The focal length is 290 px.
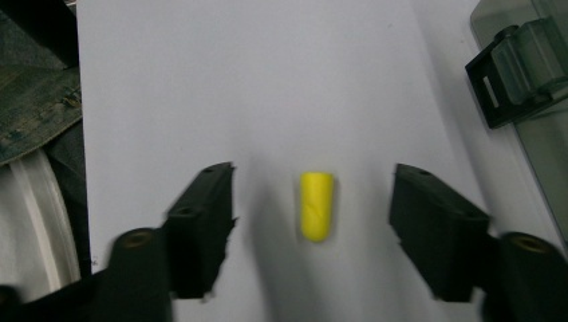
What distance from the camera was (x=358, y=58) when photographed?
126 millimetres

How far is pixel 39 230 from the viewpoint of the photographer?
0.222 metres

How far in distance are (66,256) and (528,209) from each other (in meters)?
0.294

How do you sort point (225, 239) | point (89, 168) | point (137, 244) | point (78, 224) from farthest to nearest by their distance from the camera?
1. point (78, 224)
2. point (89, 168)
3. point (225, 239)
4. point (137, 244)

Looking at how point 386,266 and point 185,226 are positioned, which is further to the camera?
point 386,266

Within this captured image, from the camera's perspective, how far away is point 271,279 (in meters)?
0.112

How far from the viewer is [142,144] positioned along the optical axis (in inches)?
5.12

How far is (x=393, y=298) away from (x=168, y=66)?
0.137m

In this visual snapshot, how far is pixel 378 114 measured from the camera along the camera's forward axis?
0.393ft

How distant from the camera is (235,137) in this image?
0.125m

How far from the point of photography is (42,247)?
0.220 metres

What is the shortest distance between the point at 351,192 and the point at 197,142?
2.70 inches

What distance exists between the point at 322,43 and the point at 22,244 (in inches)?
10.17

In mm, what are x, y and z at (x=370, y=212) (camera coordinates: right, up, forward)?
(33, -20, 112)

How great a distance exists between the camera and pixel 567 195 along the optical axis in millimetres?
103

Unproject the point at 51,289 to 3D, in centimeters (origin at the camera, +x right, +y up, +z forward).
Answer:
(-17.3, -9.6, 21.6)

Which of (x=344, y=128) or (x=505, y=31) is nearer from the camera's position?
(x=505, y=31)

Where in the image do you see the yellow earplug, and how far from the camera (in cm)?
(318, 205), 10.7 cm
